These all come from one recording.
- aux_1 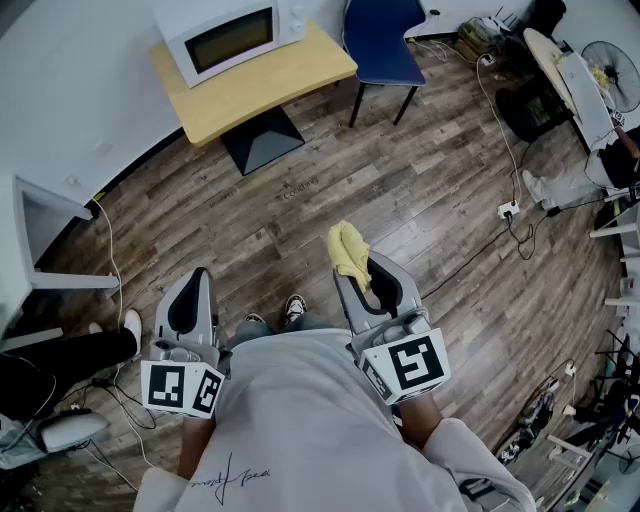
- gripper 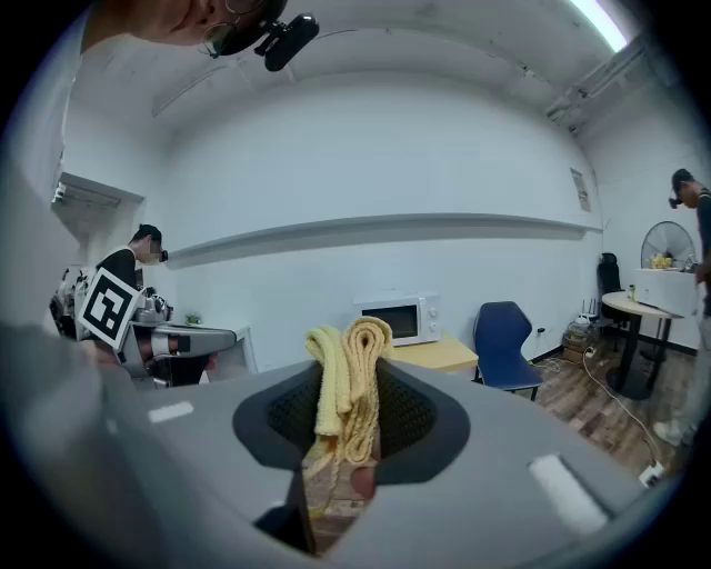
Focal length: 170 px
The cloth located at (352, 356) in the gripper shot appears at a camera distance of 75mm.
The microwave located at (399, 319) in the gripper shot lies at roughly 815mm from the camera.
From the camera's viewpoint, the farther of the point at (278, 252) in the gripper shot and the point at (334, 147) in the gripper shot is the point at (278, 252) in the gripper shot.
